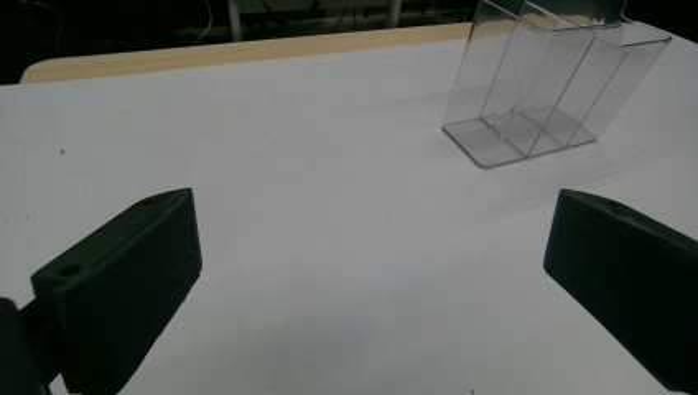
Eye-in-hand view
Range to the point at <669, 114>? 352 millimeters
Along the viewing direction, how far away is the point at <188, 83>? 326 millimeters
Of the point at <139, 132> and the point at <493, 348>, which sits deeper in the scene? the point at <139, 132>
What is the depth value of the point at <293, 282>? 191 millimeters
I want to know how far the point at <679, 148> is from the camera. 309 millimeters
